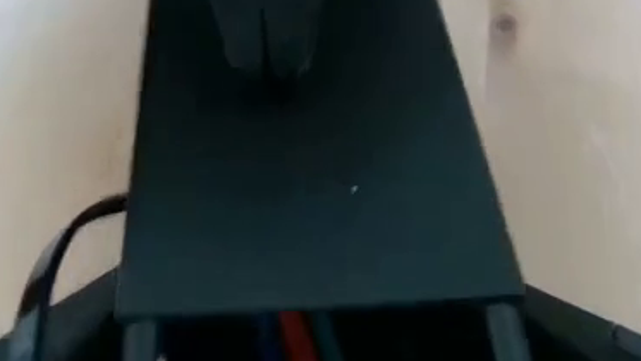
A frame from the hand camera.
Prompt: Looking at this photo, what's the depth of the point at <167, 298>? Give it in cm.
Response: 7.2 cm

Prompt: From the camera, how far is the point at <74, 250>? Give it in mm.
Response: 114 mm

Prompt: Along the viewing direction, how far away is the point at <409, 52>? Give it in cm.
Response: 10.0 cm

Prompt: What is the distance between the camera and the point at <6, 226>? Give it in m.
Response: 0.121 m

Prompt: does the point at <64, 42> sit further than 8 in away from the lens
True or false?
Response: false

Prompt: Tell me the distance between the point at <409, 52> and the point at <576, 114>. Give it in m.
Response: 0.063 m

